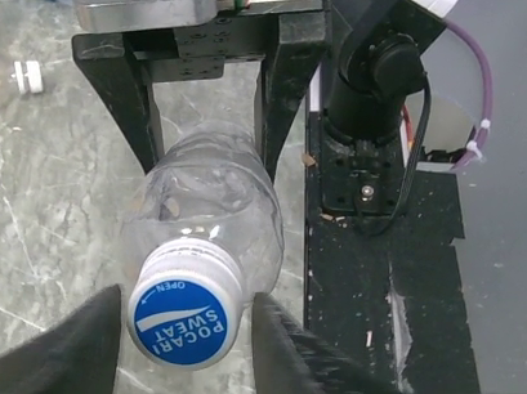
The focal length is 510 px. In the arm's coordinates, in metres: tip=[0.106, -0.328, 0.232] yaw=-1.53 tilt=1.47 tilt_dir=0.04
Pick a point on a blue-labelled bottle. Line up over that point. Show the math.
Blue-labelled bottle: pixel (201, 240)
Going straight down, the gripper lands at: (187, 302)
Offset right in the image ≈ 0.005 m
Offset up in the image ≈ 0.012 m
Image right, in the arm's axes = (cos(yaw), sin(yaw)) = (cos(-1.53), sin(-1.53)) = (0.041, -0.999)
Image up, in the arm's axes = (-sin(yaw), cos(yaw)) = (0.999, 0.041)
Move = offset right × image right + offset up × image up = 0.005 × (0.041, -0.999) + 0.012 × (0.999, 0.041) = (0.012, -0.005) m
Goal = tip + move = (0.106, -0.328) + (0.012, -0.005) = (0.118, -0.333) m
Length of the move = √(0.012² + (-0.005)²) = 0.013 m
Already lined up (within 0.02 m)? 0.013 < 0.02, so yes
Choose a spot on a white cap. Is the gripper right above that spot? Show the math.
White cap: pixel (187, 298)
Going straight down, the gripper lands at: (187, 302)
Offset right in the image ≈ 0.003 m
Offset up in the image ≈ -0.009 m
Image right, in the arm's axes = (cos(yaw), sin(yaw)) = (cos(-1.53), sin(-1.53)) = (0.041, -0.999)
Image up, in the arm's axes = (-sin(yaw), cos(yaw)) = (0.999, 0.041)
Move = offset right × image right + offset up × image up = 0.003 × (0.041, -0.999) + (-0.009) × (0.999, 0.041) = (-0.009, -0.003) m
Goal = tip + move = (0.106, -0.328) + (-0.009, -0.003) = (0.097, -0.331) m
Length of the move = √((-0.009)² + (-0.003)²) = 0.009 m
Lined up (within 0.02 m)? 0.009 < 0.02, so yes
